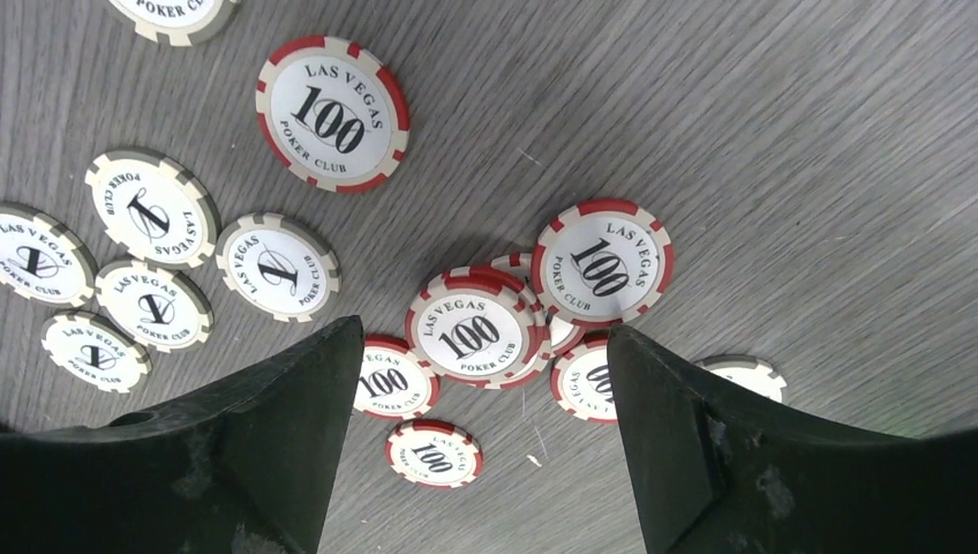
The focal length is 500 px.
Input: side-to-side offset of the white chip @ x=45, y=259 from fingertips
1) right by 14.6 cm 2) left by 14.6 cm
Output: 2
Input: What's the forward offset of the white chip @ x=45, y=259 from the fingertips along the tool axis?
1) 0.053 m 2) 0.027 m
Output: 2
